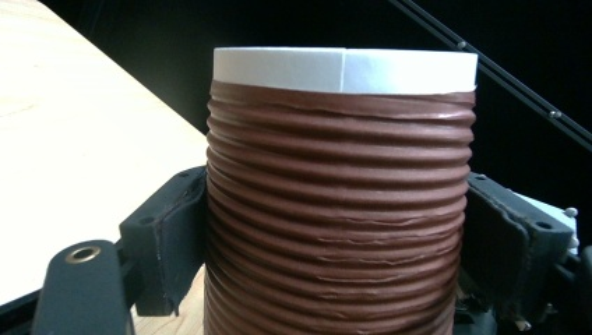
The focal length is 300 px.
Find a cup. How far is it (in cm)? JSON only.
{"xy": [341, 203], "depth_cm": 5.6}
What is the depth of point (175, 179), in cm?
8.9
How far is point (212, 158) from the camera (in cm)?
7.2
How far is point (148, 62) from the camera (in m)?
1.233
